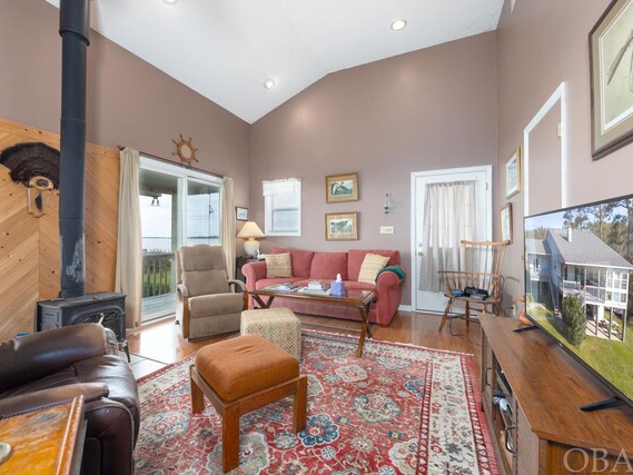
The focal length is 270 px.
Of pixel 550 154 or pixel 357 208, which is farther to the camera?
pixel 357 208

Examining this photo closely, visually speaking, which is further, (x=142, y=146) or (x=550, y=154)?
(x=142, y=146)

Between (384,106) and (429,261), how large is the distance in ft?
8.17

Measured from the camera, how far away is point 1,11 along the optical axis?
86.4 inches

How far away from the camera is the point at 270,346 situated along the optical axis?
5.46ft

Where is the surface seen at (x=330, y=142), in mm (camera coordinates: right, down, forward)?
(234, -1609, 4625)

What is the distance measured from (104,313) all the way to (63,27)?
239 centimetres

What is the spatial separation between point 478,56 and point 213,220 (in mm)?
4565

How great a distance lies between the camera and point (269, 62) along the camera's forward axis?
3963 mm

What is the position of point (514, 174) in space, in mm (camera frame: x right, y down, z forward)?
(2055, -661, 2903)

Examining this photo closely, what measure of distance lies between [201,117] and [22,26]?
1997 mm

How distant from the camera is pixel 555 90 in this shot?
1883 millimetres

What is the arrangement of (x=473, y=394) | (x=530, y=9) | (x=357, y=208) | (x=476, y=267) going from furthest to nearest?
1. (x=357, y=208)
2. (x=476, y=267)
3. (x=530, y=9)
4. (x=473, y=394)

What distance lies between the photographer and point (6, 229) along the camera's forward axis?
224 cm

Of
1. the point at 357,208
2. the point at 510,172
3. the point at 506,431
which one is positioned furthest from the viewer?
the point at 357,208

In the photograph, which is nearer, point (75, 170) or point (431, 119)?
point (75, 170)

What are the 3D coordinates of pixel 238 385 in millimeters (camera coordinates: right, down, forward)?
(-389, 734, 1330)

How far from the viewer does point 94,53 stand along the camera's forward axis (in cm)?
283

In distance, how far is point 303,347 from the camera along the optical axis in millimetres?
2668

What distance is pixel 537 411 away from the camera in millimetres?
856

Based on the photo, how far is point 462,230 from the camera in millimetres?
3828

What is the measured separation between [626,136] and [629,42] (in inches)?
14.9

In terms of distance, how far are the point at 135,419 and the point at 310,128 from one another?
4.60 metres
